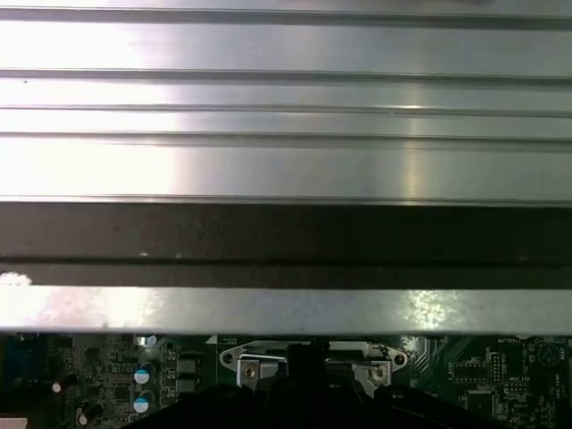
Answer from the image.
Where along the depth axis is the spot at x=54, y=106, counting from the camera? Use a full sentence.
The spot at x=54, y=106 lies at roughly 0.217 m from the camera.

Where along the depth axis is the spot at x=108, y=62, counting from the camera? Use a full sentence.
The spot at x=108, y=62 lies at roughly 0.217 m from the camera.

Where along the depth axis is the spot at x=30, y=80, counting from the camera? Use a full sentence.
The spot at x=30, y=80 lies at roughly 0.217 m from the camera.

Where along the depth axis is the spot at x=419, y=376, counting from the camera? Use a full sentence.
The spot at x=419, y=376 lies at roughly 0.199 m from the camera.

Where along the depth axis is the spot at x=459, y=377, counting from the camera? Use a full sentence.
The spot at x=459, y=377 lies at roughly 0.199 m from the camera.

